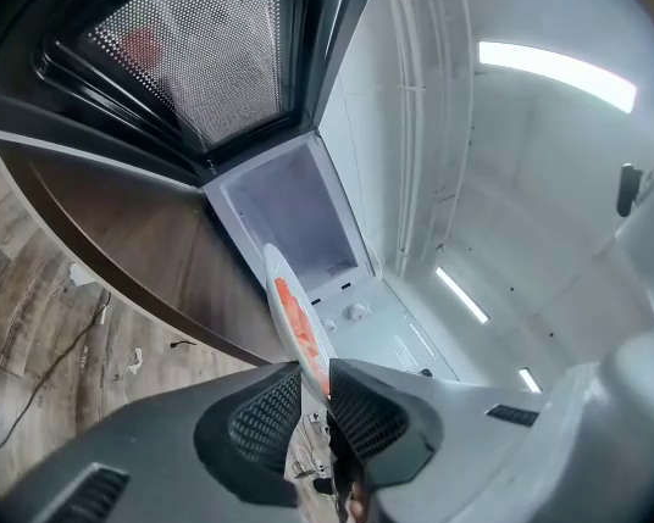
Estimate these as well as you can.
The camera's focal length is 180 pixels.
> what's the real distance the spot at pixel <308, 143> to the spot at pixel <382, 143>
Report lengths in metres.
2.70
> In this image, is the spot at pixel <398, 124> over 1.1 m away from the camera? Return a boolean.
true
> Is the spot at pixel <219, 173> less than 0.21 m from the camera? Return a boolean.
false
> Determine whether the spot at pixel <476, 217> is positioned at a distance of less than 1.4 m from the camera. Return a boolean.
false
